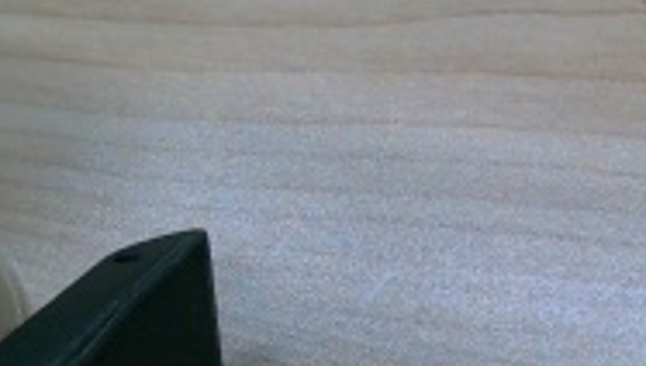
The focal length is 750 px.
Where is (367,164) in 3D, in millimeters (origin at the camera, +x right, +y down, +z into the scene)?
(8, -3, 120)

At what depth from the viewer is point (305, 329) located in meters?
0.11

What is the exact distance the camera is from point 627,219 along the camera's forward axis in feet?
0.35

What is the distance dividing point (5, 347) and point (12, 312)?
1.46 inches

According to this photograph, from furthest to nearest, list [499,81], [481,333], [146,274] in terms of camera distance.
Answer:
[499,81] > [481,333] > [146,274]

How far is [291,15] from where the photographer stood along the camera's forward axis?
13.8 cm

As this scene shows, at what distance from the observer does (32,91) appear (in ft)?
0.45

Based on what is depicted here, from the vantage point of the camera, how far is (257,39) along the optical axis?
0.446ft

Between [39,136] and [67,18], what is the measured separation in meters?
0.03

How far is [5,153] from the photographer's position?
0.13 metres

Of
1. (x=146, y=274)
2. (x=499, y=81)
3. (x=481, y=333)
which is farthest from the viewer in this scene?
(x=499, y=81)

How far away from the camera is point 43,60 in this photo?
0.14m

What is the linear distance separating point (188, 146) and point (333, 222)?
2.8cm

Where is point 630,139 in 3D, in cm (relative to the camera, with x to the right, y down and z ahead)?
(4.9, -0.7, 11.4)

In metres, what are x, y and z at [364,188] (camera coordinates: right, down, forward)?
(0.007, 0.001, 0.117)

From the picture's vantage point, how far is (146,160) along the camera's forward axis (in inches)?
4.97

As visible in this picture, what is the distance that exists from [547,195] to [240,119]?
0.169 ft

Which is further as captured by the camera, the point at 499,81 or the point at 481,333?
the point at 499,81

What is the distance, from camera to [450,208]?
0.11 m

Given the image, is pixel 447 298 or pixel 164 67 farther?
pixel 164 67

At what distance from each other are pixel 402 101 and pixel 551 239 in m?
0.03

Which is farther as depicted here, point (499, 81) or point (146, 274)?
point (499, 81)

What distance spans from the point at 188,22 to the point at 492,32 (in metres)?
0.05
